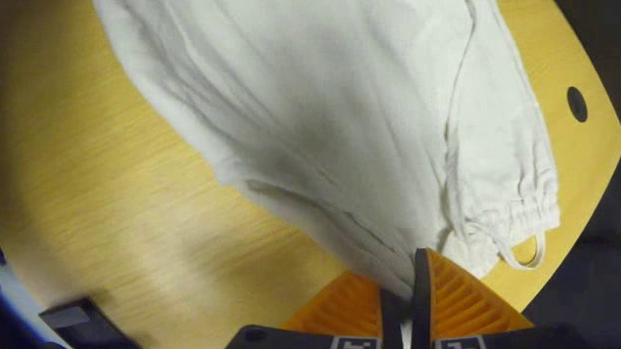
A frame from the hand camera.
I'm checking: the point at 212,296 further than 91 millimeters from the camera?
Answer:
yes
I'm checking: the point at 583,18 further than 200 millimeters from the camera?
Answer:
yes
I'm checking: the point at 600,50 further than 200 millimeters from the camera?
Answer:
yes
I'm checking: the point at 220,268 further than 300 millimeters from the camera?
Answer:
no
I'm checking: the point at 193,126 further than 100 millimeters from the camera?
Answer:
yes
